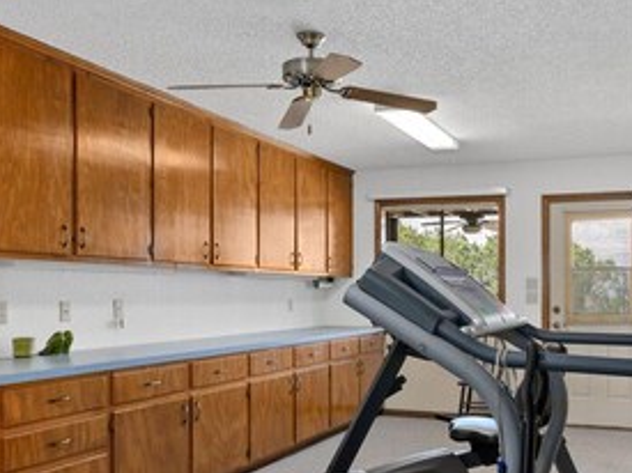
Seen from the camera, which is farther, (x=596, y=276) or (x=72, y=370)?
(x=596, y=276)

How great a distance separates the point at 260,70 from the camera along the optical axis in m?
3.98

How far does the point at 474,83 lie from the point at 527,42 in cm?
68

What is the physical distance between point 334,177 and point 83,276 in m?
2.95

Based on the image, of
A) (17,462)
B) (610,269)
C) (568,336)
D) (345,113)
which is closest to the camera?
(568,336)

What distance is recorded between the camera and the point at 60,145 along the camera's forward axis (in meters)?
3.81

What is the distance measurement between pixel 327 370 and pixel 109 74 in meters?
2.83

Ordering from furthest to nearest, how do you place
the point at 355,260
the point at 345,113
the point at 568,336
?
the point at 355,260 > the point at 345,113 > the point at 568,336

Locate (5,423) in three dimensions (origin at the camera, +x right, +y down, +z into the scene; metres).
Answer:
(-1.29, 0.81, 3.07)

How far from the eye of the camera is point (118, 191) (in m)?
4.16

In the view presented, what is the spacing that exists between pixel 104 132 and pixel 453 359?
286cm

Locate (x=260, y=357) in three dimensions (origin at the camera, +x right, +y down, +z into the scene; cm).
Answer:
(-36, 86, 480)

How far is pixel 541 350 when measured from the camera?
6.09 ft

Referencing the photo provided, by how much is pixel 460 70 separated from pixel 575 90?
830 millimetres

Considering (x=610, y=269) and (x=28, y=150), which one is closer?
(x=28, y=150)

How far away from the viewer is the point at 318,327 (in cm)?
695

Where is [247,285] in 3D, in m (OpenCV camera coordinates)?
(-0.55, 0.44, 5.93)

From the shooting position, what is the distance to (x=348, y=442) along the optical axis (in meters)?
3.05

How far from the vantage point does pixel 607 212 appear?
587 cm

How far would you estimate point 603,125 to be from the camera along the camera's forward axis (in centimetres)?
486

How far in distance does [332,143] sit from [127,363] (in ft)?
9.04

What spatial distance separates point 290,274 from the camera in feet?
19.5

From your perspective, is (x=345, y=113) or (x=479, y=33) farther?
(x=345, y=113)
